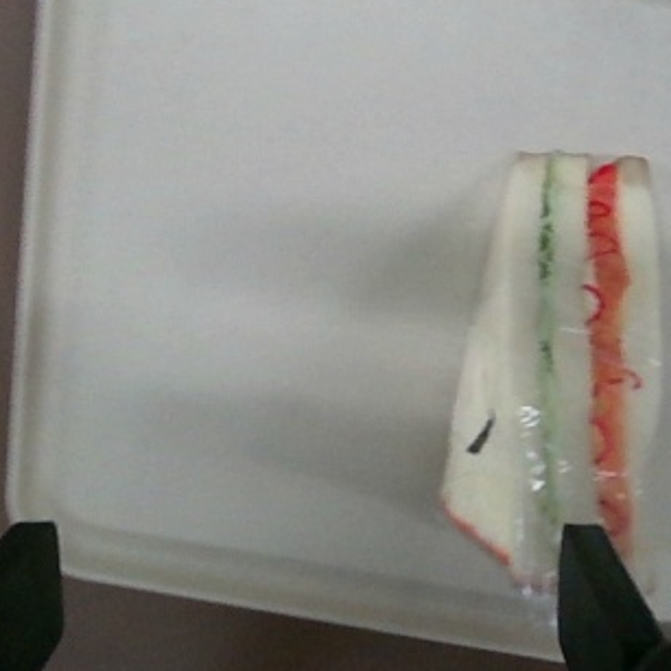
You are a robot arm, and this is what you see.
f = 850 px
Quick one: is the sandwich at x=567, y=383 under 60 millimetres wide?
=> no
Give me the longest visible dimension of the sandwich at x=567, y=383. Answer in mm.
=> About 152 millimetres, I think.
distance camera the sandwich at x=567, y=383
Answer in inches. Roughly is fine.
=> Approximately 11 inches.
